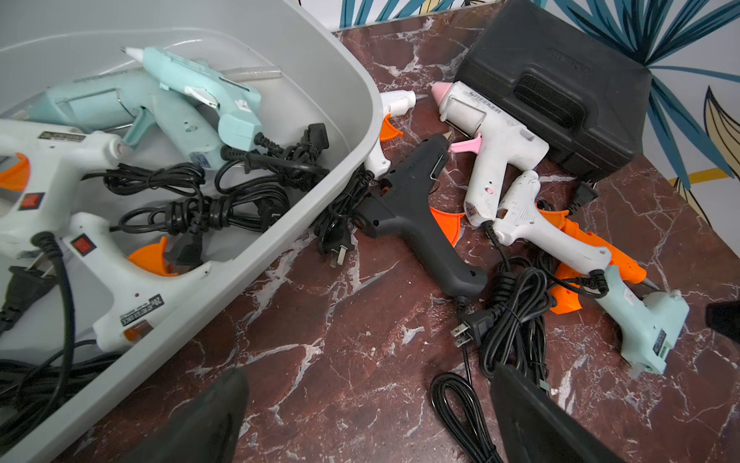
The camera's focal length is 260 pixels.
the orange gun horizontal side vs hand: right
the orange gun along-axis distance ahead of gripper (mm): 176
